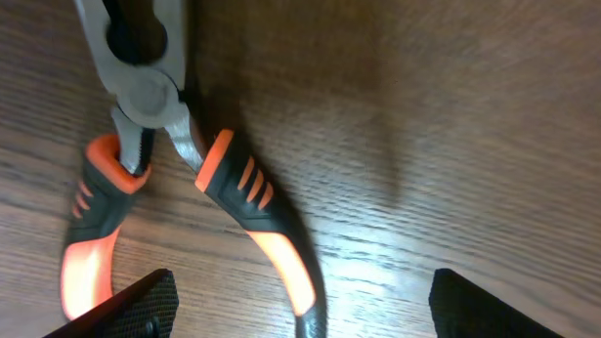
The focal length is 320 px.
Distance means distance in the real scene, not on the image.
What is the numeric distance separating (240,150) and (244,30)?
0.113 ft

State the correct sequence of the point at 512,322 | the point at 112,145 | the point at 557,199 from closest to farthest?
the point at 512,322 < the point at 112,145 < the point at 557,199

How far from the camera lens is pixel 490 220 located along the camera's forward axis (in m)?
0.118

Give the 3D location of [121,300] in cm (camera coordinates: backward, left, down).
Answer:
(-7.1, 4.1, 3.0)

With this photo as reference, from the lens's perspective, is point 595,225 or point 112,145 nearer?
point 112,145

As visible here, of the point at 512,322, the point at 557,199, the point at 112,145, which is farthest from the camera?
the point at 557,199

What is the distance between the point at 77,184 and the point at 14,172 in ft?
0.066

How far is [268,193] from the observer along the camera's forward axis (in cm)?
10.0

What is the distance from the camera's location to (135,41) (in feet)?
0.295

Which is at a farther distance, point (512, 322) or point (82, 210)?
point (82, 210)

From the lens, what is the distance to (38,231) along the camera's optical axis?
0.112 meters

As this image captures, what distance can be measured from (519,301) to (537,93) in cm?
8.8

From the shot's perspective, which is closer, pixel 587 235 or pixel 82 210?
pixel 82 210

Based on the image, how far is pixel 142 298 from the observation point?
0.076 meters

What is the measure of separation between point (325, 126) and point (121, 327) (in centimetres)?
7.5

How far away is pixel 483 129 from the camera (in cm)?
10.5

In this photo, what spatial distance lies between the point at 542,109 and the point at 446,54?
0.039 m

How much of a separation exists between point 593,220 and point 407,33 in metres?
0.103

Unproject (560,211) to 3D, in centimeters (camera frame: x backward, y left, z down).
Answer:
(-11.8, -9.7, 1.6)

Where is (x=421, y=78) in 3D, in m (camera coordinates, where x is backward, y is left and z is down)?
(-0.098, -0.037, -0.028)

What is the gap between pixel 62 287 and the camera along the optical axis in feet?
0.358

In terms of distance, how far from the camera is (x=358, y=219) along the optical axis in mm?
115

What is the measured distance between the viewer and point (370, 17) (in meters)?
0.091
